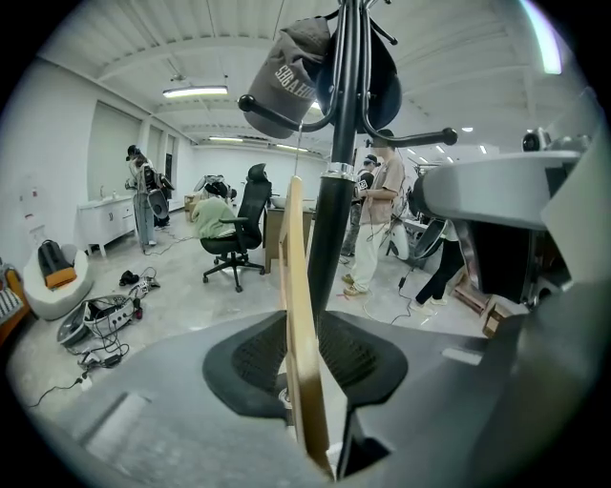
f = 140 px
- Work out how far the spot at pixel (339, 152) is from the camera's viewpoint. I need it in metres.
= 0.17
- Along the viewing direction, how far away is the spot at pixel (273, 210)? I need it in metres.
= 1.38
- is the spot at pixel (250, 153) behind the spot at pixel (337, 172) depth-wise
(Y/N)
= Y.
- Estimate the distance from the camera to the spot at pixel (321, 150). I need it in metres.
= 4.67
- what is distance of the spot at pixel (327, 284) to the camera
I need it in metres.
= 0.24
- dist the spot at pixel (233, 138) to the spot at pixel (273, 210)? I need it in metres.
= 5.01
